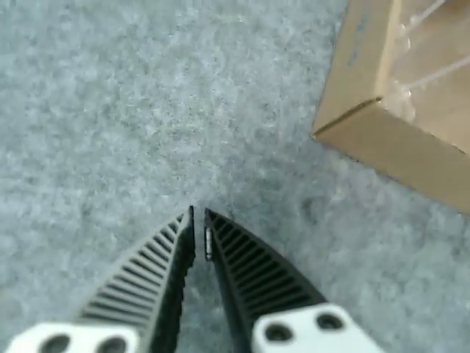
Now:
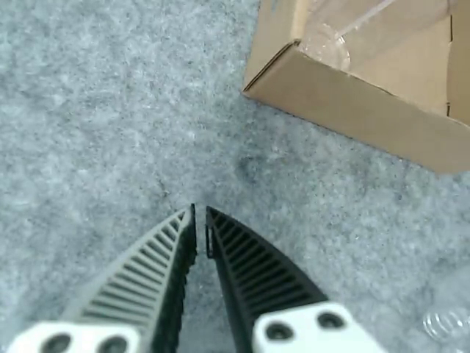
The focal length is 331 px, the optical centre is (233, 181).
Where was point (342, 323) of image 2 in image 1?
on the gripper
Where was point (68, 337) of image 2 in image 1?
on the gripper
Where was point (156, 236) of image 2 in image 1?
on the gripper
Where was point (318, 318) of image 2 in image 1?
on the gripper
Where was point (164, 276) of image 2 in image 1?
on the gripper
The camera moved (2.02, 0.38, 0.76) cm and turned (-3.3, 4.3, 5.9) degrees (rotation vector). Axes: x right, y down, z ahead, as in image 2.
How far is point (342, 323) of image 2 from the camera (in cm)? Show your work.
Same point in image 1: it moves with the camera, so can't triangulate
Depth ≈ 7.8 cm
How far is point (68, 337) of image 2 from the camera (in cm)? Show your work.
Same point in image 1: it moves with the camera, so can't triangulate
Depth ≈ 7.3 cm
